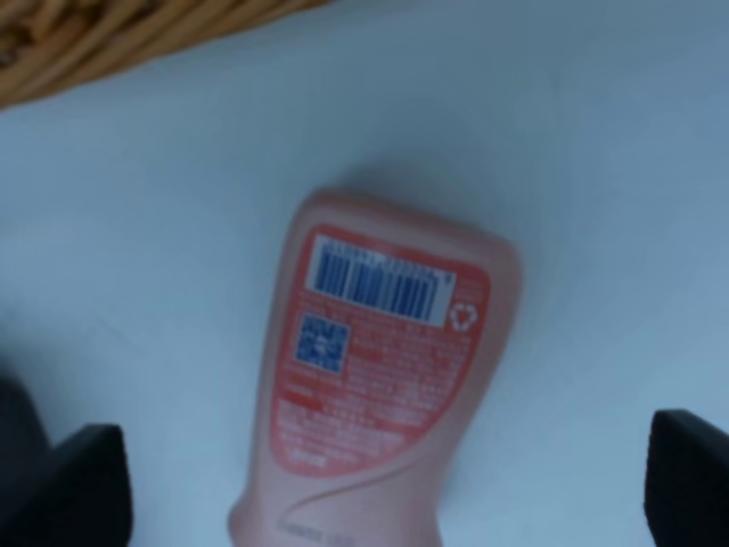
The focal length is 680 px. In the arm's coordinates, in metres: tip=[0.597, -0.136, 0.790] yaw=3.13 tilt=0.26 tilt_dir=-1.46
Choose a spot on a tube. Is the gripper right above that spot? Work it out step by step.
Tube: pixel (383, 364)
Going straight down, the gripper lands at: (387, 392)
Gap right in the image ≈ 0.000 m
Gap up in the image ≈ 0.006 m
Image right, in the arm's axes = (cos(yaw), sin(yaw)) = (cos(3.13), sin(3.13)) = (-1.000, 0.012)
Image up, in the arm's axes = (-sin(yaw), cos(yaw)) = (-0.012, -1.000)
Move = gap right * image right + gap up * image up = 0.000 * (-1.000, 0.012) + 0.006 * (-0.012, -1.000) = (0.000, -0.006) m
Goal = tip + move = (0.597, -0.136) + (0.000, -0.006) = (0.597, -0.142) m
Length of the move = sqrt(0.000^2 + (-0.006)^2) = 0.006 m
Lined up (within 0.02 m)? 0.006 < 0.02, so yes
